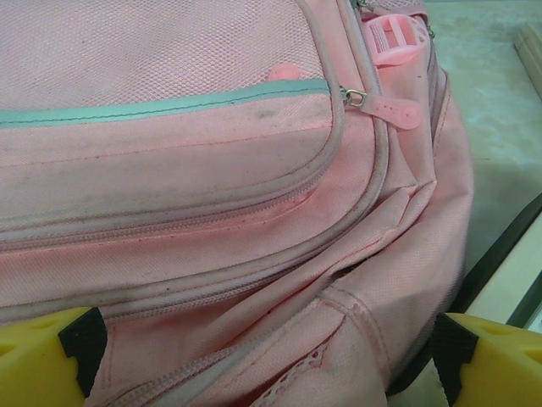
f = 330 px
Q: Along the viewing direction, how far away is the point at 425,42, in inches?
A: 7.7 in
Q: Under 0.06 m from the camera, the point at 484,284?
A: no
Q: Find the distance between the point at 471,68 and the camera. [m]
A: 0.267 m
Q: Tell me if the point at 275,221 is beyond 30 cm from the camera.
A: no
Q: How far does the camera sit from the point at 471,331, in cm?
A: 7.8 cm
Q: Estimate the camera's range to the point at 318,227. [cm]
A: 13.7 cm
